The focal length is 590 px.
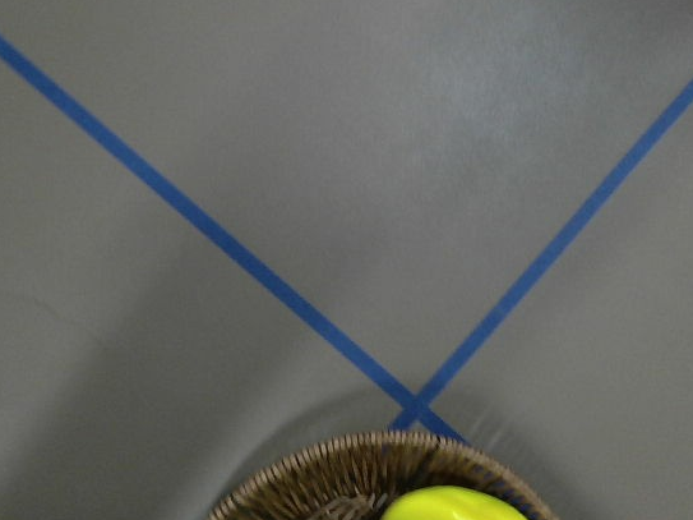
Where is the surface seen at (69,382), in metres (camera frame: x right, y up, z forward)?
(-0.154, -0.068, 0.331)

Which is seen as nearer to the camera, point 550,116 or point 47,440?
point 47,440

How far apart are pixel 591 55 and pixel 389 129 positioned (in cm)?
14.1

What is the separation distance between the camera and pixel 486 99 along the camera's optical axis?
36.7 centimetres

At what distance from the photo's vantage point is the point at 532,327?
1.178 ft

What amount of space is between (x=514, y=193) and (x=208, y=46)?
0.204m

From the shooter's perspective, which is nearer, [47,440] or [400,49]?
[47,440]

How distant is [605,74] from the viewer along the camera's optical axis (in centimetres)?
37.6

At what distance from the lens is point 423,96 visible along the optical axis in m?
0.363

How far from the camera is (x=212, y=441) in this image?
1.102 ft

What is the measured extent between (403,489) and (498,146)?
212 millimetres

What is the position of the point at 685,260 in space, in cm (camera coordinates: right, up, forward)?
(21.8, 0.0, 37.2)

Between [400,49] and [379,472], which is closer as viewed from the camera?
[379,472]

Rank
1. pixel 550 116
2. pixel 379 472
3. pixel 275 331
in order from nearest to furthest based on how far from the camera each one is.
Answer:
pixel 379 472 < pixel 275 331 < pixel 550 116

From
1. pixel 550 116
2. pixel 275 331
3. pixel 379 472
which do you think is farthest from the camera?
pixel 550 116

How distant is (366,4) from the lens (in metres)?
0.364

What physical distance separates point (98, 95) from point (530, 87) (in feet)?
0.851

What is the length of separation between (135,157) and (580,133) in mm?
271

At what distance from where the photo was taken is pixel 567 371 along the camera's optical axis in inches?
14.13

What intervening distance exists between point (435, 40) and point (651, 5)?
14.8 cm

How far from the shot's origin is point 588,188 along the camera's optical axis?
0.369 meters

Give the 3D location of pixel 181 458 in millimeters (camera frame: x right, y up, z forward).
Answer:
(-93, -112, 334)

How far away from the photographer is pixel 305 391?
0.343m
